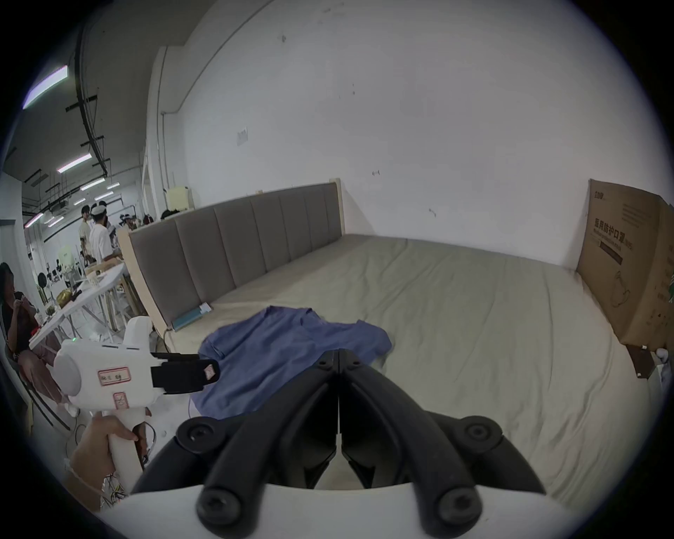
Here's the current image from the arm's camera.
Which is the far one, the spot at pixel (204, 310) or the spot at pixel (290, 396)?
The spot at pixel (204, 310).
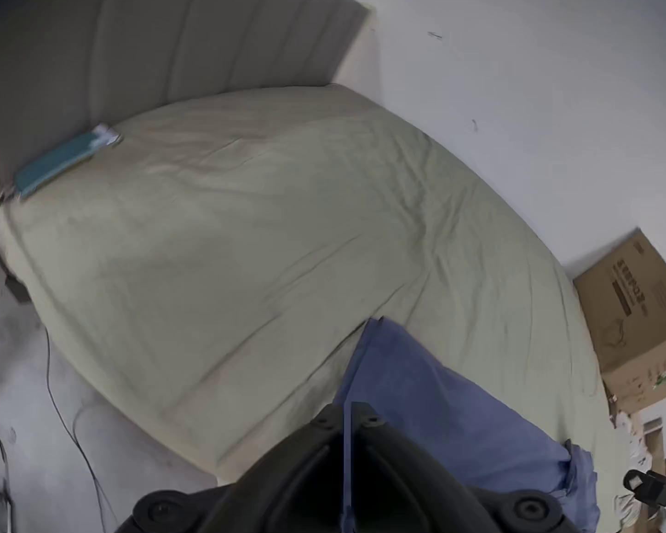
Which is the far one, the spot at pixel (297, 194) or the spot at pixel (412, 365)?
The spot at pixel (297, 194).
